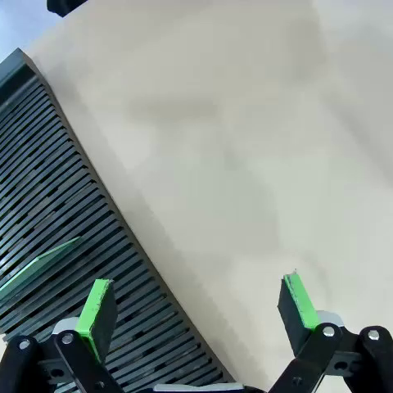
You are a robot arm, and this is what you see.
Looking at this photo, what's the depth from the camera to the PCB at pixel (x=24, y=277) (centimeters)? 23.1
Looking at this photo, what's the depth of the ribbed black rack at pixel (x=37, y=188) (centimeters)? 24.6
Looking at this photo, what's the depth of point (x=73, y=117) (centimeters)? 27.6
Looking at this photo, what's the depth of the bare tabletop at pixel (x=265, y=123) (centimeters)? 25.5
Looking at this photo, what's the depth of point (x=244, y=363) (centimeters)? 22.7
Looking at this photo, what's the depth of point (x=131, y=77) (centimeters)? 27.5
